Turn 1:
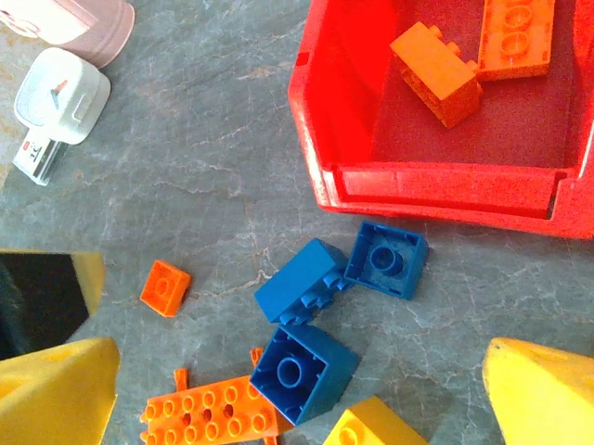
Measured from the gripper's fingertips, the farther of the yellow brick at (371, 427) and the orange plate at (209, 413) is the orange plate.
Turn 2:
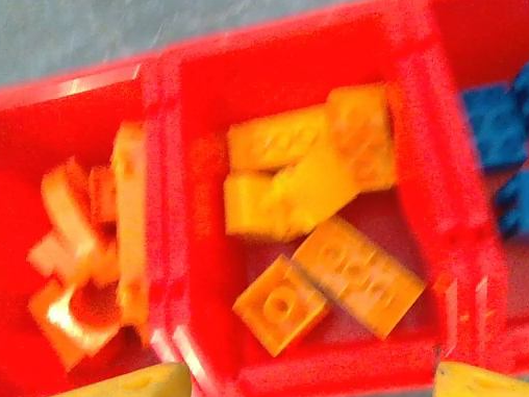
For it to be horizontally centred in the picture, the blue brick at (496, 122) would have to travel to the left.
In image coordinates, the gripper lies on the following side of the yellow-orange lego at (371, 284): left.
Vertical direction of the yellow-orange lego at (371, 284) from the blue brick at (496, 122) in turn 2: down
